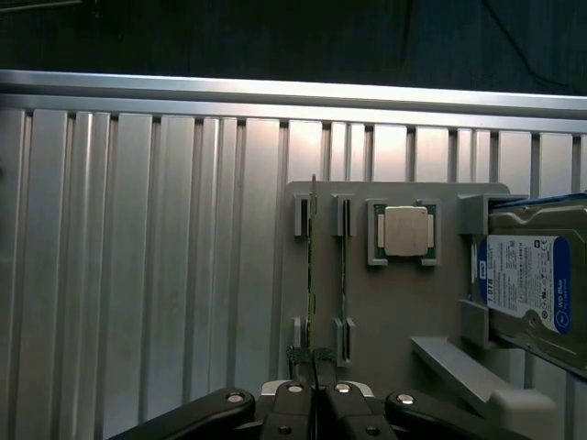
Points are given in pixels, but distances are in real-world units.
The spot at pixel (539, 160) is how far from the spot at pixel (342, 54)? Tell me briefly.
approx 101.4cm
Could you work out the distance between the spot at pixel (390, 377) and the spot at pixel (374, 149)? Tell me briefly.
It comes to 20.9cm.
What's the distance from my viewpoint to the spot at pixel (539, 160)? Tell me briefly.
About 34.1cm.
How far off is the spot at pixel (524, 408) from whoever took this picture? Tell me briefly.
Estimated at 19.1cm.
